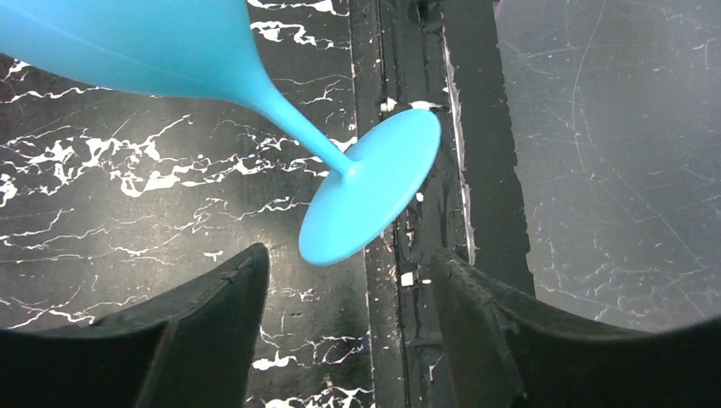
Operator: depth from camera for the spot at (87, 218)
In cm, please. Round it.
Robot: 32
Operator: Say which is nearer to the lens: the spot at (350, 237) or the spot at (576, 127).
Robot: spot at (350, 237)
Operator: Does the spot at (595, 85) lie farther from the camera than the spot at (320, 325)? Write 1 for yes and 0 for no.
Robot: 1
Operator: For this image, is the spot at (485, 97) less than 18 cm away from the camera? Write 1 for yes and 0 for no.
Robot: 0
